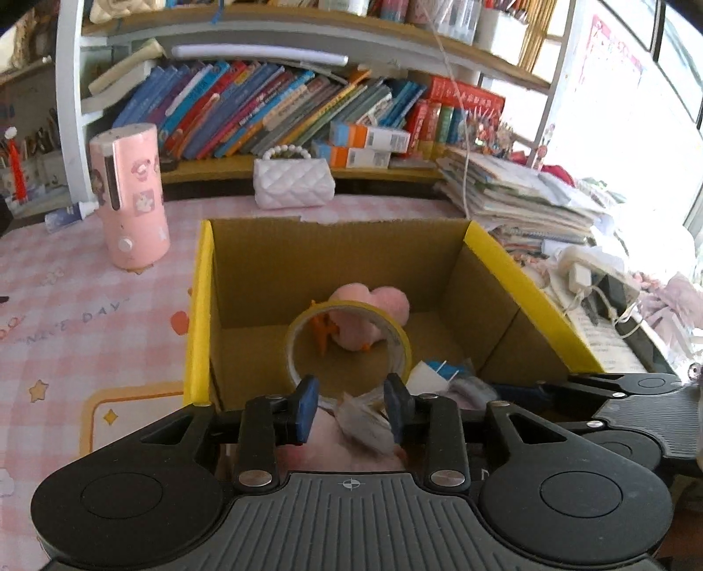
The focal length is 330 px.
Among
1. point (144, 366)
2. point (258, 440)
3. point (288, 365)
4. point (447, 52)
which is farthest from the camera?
point (447, 52)

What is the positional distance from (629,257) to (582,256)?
1069 mm

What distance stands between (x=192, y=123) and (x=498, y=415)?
605 millimetres

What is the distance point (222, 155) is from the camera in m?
0.529

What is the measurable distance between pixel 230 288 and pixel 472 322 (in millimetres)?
221

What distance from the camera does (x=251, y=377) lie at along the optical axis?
0.262 meters

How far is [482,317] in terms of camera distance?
0.930 feet

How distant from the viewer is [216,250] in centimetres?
23.3

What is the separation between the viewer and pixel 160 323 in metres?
0.284

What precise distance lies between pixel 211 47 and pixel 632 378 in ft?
2.058

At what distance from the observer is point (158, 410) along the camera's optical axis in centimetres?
21.9

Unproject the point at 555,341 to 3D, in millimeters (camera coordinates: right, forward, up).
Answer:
(145, 204, -27)

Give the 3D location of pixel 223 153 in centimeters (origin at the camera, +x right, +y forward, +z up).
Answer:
(-23.9, 52.7, 27.7)

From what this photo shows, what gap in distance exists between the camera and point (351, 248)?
269 mm

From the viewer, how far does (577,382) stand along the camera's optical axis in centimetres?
16.7

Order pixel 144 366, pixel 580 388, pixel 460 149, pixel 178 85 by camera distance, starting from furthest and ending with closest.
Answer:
pixel 460 149 → pixel 178 85 → pixel 144 366 → pixel 580 388

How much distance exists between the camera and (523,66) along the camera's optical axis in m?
0.515

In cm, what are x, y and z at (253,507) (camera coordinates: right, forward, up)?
(-1.9, 5.1, -3.8)

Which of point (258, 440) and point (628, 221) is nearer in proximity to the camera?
point (258, 440)

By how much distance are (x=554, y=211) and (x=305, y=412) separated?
1.774ft

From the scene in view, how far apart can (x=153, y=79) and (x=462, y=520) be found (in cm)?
65.0

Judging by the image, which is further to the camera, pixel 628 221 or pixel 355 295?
pixel 628 221

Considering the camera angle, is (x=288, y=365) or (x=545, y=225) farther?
(x=545, y=225)
